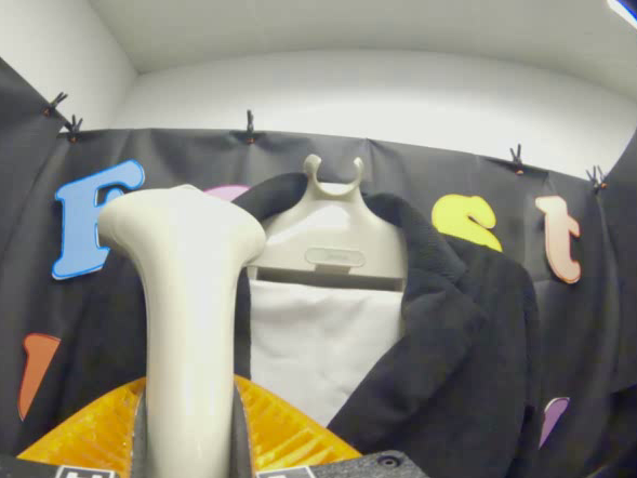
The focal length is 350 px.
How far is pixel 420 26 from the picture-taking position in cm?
166.2

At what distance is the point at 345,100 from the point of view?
162.2 cm

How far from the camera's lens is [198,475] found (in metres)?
0.081

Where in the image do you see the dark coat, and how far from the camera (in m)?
(446, 363), 0.206 m

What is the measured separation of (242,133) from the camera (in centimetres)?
95.8

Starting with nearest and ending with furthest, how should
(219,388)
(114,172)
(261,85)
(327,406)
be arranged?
(219,388), (327,406), (114,172), (261,85)

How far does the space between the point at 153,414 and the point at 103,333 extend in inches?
5.80

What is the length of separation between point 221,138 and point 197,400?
959 mm

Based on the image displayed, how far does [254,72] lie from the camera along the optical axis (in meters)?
1.838

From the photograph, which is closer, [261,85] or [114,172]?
[114,172]

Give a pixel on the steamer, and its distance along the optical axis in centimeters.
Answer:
(186, 363), 10.6 centimeters

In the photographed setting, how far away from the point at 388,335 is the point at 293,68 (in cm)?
200.4

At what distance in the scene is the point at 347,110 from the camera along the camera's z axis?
157.7cm

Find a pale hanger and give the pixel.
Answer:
(332, 238)

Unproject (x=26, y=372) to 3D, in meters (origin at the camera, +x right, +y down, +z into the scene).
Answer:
(-0.576, 0.340, 0.484)

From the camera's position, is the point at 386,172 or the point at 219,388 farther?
the point at 386,172

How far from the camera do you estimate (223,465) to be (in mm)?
88

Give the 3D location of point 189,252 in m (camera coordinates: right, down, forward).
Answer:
(-0.051, 0.006, 0.133)

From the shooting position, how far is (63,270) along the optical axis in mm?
617

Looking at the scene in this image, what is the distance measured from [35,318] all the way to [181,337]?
2.450 ft
